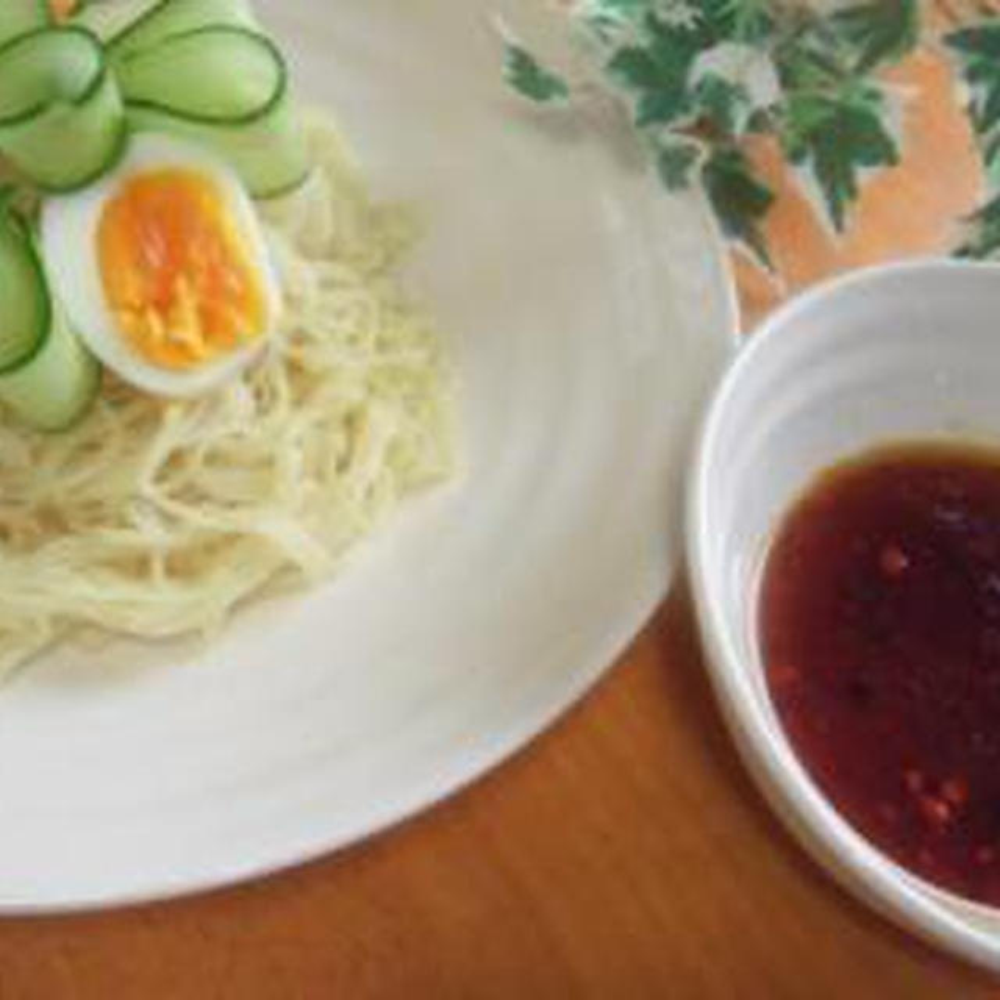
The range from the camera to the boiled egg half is 54.8cm.
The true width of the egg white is 4.4cm.
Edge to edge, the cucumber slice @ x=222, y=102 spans 2.6cm.
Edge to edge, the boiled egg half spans 4.3cm.
